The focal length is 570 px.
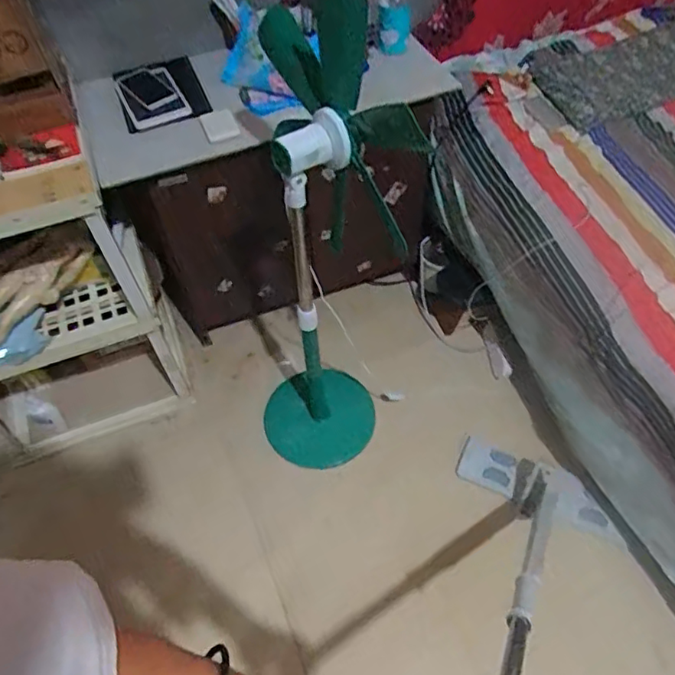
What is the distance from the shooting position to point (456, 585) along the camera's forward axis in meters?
1.276

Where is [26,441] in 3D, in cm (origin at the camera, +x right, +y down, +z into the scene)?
(-81.9, 27.5, 149.8)

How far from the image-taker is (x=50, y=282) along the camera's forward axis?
126.1cm

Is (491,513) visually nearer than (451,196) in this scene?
Yes

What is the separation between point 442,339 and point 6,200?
45.45 inches

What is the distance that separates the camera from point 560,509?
1.352 metres

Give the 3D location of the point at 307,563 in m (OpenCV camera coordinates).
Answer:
(-0.073, 0.550, 1.383)

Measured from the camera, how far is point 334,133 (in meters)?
0.841

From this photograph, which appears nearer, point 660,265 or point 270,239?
point 660,265

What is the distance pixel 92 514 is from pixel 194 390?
16.03 inches

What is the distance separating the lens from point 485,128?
1456 mm

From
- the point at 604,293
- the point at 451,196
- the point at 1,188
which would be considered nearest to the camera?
the point at 1,188

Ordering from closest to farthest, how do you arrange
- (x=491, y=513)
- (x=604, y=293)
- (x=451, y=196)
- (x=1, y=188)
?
(x=1, y=188) < (x=604, y=293) < (x=491, y=513) < (x=451, y=196)

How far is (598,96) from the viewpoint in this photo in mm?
1536

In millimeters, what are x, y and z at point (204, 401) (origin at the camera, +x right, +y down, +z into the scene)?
(-364, 175, 1561)

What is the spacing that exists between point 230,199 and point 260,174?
115 mm

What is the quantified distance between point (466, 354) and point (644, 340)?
558mm

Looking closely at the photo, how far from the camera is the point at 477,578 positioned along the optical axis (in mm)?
1280

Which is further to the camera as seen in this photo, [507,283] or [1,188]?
[507,283]

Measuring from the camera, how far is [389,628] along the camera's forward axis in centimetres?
125.3

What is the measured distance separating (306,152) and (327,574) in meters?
0.987

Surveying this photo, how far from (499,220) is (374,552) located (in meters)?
0.855

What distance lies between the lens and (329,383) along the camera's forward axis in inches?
60.67
